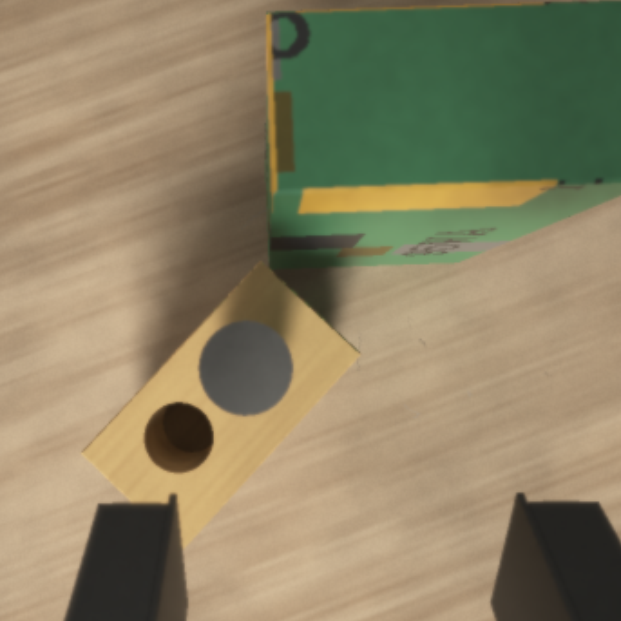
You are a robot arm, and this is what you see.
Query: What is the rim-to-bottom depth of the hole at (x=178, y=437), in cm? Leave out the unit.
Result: 3.3
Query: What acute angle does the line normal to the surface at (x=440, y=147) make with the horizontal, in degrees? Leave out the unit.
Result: 90
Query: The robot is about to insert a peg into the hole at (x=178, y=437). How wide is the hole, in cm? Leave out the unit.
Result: 1.8
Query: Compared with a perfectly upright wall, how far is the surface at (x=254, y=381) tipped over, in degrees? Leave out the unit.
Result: 90
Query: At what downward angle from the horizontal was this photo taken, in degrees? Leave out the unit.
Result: 85
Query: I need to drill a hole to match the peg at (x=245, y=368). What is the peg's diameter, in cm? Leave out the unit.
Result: 1.8
